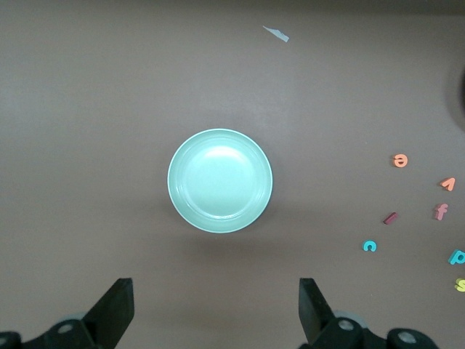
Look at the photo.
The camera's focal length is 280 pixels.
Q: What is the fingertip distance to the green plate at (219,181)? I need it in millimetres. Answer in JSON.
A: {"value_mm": 387}
